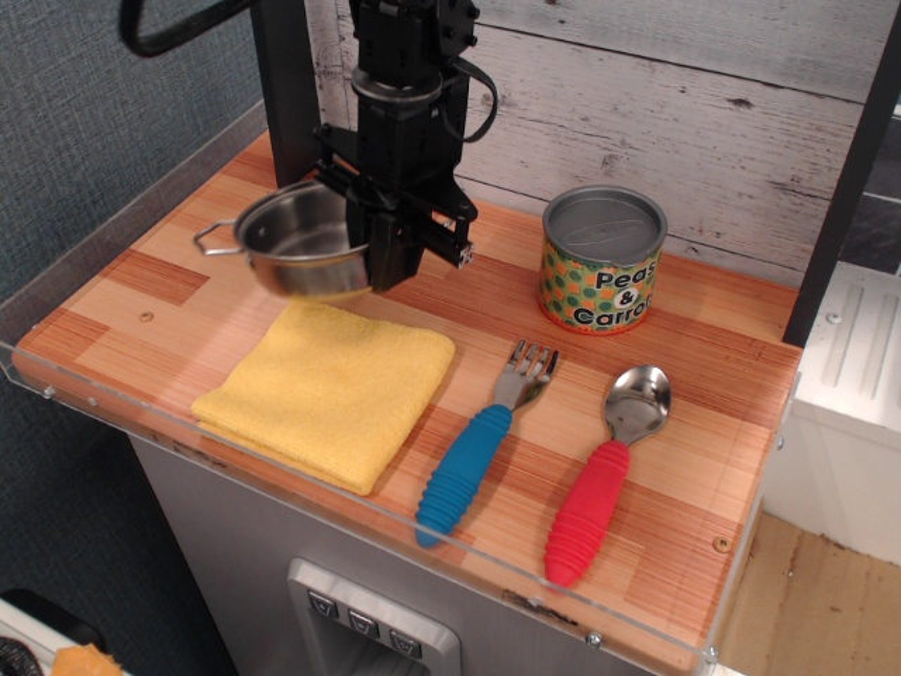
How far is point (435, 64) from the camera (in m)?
0.365
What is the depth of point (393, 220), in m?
0.400
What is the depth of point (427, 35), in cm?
35.4
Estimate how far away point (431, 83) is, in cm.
37.2
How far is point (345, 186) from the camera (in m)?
0.415
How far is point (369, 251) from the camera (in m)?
0.436
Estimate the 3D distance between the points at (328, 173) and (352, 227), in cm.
3.3
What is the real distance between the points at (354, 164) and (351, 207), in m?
0.022
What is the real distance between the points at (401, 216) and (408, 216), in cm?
0.3
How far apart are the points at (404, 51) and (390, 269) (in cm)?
10.8
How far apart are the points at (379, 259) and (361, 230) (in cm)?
1.7
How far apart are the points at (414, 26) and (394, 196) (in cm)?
9.4
